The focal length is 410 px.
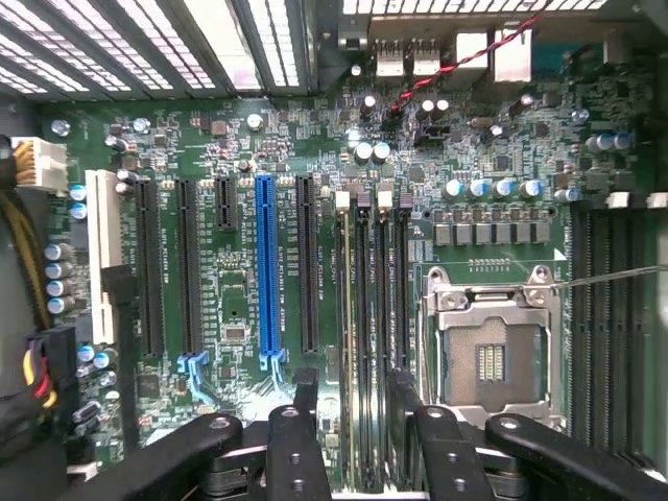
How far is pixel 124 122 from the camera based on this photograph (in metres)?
0.213

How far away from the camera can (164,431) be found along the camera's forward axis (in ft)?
0.715

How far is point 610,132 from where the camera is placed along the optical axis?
217mm

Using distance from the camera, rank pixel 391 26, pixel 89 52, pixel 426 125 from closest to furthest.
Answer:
pixel 89 52, pixel 391 26, pixel 426 125

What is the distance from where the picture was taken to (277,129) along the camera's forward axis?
0.214 m

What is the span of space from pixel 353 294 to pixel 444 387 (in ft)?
0.226

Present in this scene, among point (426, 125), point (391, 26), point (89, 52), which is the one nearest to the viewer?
point (89, 52)

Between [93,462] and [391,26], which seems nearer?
[391,26]

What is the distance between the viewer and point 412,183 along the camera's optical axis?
0.709 ft

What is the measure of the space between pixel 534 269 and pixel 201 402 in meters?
0.191

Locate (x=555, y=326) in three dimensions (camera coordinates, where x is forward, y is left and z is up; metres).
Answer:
(0.218, -0.119, -0.038)

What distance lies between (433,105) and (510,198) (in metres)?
0.064

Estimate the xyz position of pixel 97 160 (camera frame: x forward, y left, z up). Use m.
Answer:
(0.213, 0.123, 0.050)

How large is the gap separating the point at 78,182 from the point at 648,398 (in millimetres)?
326

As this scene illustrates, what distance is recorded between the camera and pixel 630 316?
0.719ft

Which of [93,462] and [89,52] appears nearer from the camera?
[89,52]

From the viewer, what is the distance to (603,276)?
17.9 cm

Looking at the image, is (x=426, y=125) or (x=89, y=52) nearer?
(x=89, y=52)

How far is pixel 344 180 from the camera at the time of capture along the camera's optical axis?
0.707ft

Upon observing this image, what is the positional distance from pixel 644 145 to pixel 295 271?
0.198 metres

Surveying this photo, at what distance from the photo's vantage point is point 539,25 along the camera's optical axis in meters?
0.186

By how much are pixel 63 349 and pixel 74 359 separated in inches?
0.43

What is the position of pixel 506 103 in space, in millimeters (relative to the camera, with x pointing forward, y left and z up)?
(215, -92, 80)
